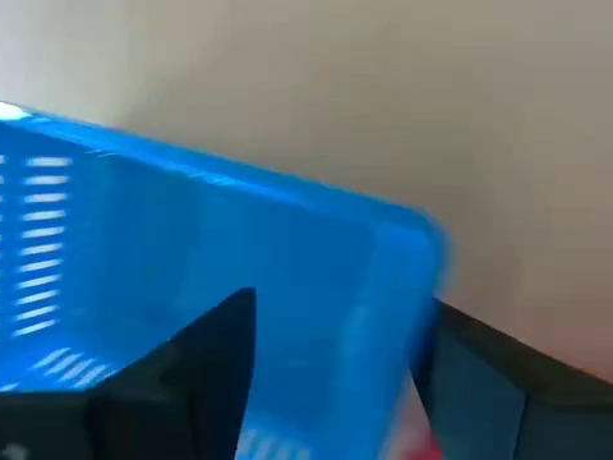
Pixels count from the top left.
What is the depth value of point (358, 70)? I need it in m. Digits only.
0.147
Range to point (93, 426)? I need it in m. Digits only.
0.034
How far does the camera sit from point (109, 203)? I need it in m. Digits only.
0.168
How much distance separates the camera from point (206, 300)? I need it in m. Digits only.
0.173
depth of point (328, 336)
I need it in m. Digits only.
0.160
